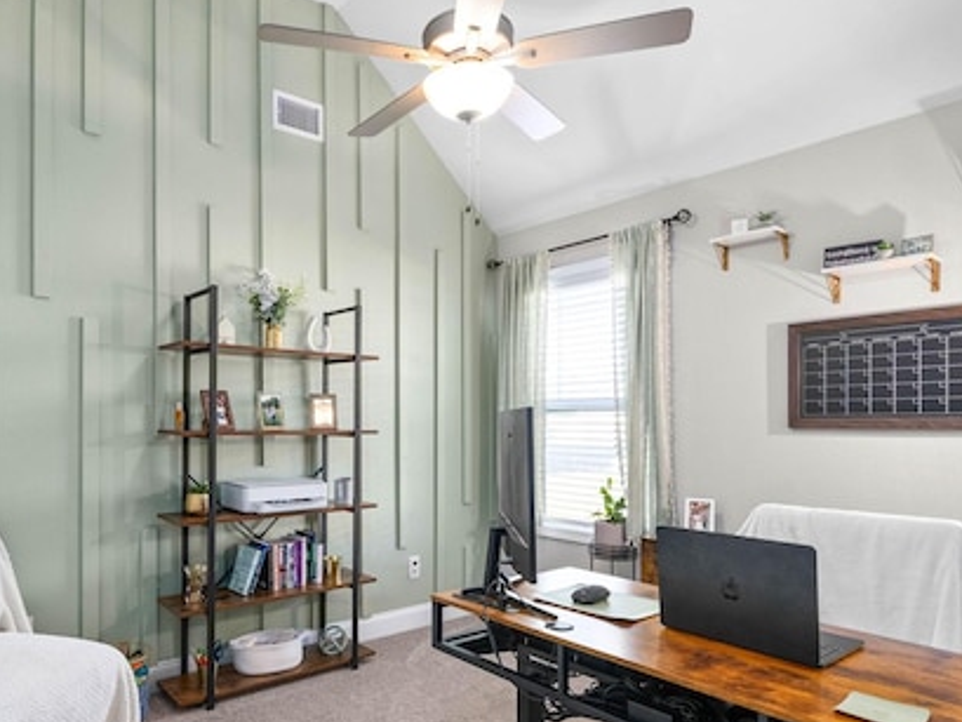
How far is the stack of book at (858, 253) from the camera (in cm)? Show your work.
Edge pixels: (822, 258), (894, 246)
Real size: about 31.8 cm
Size in pixels = sqrt((894 - 822)^2 + (258 - 246)^2) = 73 px
Focal length: about 690 px
Depth = focal length * real size / size in pixels = 690 * 31.8 / 73 = 300.6 cm
